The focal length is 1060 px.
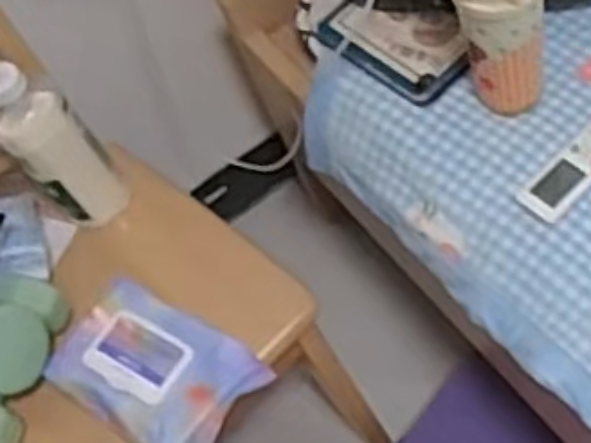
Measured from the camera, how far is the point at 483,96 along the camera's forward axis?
1068 millimetres

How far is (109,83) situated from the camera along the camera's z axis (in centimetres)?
134.9

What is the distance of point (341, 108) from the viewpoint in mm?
1122

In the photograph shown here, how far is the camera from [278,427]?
4.613 ft

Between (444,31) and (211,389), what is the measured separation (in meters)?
0.44

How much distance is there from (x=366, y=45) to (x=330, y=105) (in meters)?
0.08

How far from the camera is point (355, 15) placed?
3.677 feet

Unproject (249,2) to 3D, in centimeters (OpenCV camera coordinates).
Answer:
(-4.8, -24.6, 121.3)

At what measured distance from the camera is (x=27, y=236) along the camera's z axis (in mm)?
1117

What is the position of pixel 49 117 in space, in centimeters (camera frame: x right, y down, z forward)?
(-23.2, -10.1, 108.2)

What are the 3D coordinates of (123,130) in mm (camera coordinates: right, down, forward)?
(-211, -115, 1397)

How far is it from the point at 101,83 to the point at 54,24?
10.8 centimetres

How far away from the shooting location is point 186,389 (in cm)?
97.3

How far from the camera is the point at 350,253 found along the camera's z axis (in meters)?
1.54

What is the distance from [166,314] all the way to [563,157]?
0.40 meters

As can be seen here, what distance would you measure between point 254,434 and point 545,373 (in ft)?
1.85

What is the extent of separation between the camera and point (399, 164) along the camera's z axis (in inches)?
42.10
